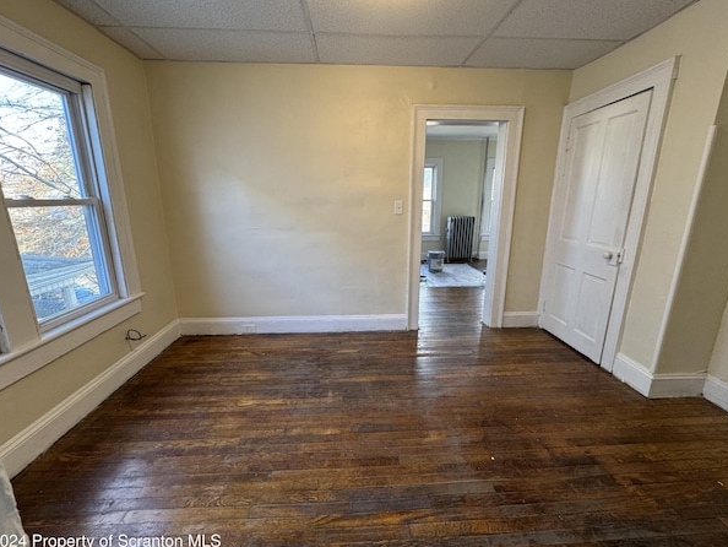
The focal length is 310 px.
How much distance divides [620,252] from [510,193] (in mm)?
1051

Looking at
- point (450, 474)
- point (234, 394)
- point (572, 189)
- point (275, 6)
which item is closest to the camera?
point (450, 474)

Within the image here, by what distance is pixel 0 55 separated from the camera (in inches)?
62.4

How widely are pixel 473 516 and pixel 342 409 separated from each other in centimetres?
96

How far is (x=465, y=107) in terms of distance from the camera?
2.79 meters

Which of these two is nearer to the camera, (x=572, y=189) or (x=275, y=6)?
(x=275, y=6)

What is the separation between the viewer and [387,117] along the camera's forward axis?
2811 millimetres

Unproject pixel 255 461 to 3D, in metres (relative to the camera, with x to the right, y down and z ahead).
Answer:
(-0.57, 0.99, 1.66)

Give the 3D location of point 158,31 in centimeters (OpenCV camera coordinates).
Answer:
(-139, -164, 215)

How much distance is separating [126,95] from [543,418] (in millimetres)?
3762

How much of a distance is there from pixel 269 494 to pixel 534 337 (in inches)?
105

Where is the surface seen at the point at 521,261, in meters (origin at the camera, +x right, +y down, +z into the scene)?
(1.60, -0.12, 3.17)

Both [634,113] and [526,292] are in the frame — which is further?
[526,292]

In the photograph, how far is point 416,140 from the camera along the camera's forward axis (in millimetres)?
2850

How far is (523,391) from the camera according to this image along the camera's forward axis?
223cm

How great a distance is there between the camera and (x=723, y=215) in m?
1.85

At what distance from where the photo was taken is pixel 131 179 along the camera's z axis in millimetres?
2503

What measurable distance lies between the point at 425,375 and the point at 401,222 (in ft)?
4.67

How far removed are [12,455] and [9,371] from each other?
1.37ft

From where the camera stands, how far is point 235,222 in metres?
2.97

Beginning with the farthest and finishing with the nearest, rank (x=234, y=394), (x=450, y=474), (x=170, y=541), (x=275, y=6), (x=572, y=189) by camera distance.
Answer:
(x=572, y=189) → (x=234, y=394) → (x=275, y=6) → (x=450, y=474) → (x=170, y=541)

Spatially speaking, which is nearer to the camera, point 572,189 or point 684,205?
point 684,205

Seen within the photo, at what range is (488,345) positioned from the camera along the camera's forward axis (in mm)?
2930
